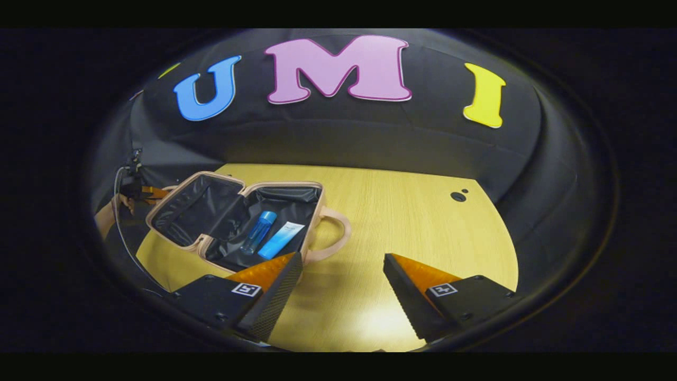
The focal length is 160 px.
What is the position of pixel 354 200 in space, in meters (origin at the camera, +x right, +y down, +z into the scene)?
(0.043, -0.009, 0.451)

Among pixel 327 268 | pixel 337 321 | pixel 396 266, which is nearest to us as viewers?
pixel 396 266

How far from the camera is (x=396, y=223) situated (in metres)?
0.38

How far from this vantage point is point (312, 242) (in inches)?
13.26

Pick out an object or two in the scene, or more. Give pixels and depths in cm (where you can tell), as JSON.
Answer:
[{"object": "pink suitcase", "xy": [189, 216]}, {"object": "pale blue tube", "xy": [280, 241], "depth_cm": 32.2}, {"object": "blue bottle", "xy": [258, 232], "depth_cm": 33.7}, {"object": "wooden table", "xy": [423, 233], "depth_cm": 34.7}]

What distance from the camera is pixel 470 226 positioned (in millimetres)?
340

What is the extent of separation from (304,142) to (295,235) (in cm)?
34.6

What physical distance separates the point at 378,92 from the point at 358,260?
1.491ft

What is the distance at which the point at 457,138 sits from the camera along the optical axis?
344mm

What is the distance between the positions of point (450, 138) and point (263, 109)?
0.59 m

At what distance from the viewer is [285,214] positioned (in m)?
0.40

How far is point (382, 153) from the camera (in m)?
0.48

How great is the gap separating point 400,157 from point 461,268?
1.397 feet

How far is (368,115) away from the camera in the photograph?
1.209ft

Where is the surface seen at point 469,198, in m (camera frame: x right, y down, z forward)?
(0.481, -0.021, 0.431)

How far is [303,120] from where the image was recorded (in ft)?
1.35

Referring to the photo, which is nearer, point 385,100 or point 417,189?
point 385,100

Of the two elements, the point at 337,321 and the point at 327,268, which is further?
the point at 327,268
